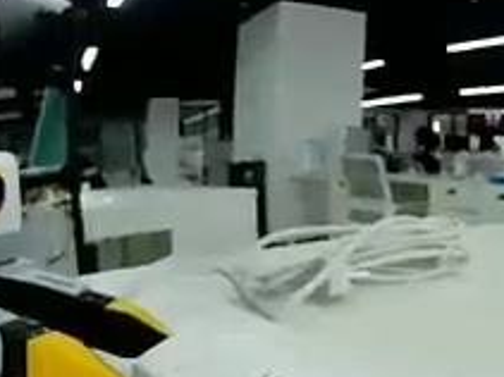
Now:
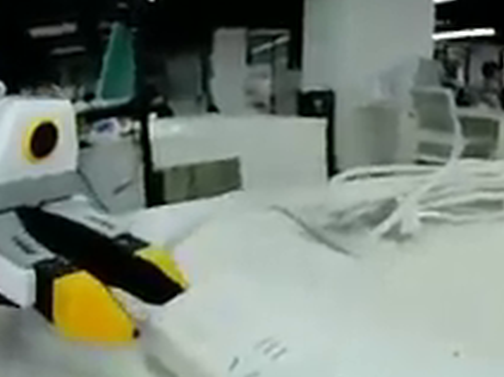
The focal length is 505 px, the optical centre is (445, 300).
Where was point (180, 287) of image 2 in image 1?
moved
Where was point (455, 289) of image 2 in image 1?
[389, 352]
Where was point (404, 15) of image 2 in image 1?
[333, 82]
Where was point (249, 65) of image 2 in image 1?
[182, 137]
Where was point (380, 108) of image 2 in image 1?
[311, 178]
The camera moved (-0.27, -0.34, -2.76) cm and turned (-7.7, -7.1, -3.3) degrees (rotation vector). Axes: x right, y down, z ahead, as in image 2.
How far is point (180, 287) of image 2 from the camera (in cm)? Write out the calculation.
In image 1: it moved, so can't triangulate
Depth ≈ 24.6 cm
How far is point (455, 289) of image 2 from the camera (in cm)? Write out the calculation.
In image 1: (389, 352)
Lens distortion: small
Without the rotation = (389, 352) rotated by (7.7, 7.1, 3.3) degrees = (451, 282)
Disparity in y = 282 − 289 = -7 px, too small to triangulate
Depth ≈ 33.8 cm
